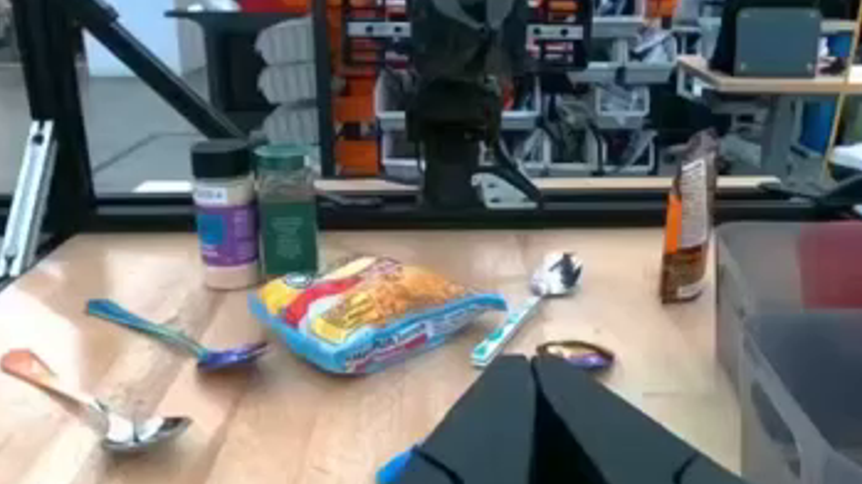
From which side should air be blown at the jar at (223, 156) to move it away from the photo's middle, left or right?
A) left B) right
B)
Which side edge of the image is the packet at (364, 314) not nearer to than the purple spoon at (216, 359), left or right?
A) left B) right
A)
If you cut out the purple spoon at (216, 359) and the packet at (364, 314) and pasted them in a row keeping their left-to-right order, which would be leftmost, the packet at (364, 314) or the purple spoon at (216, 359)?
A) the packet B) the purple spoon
B)
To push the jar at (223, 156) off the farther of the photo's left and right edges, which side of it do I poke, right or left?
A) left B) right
A)
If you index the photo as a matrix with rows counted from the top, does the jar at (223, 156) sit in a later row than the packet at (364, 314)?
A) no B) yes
A)
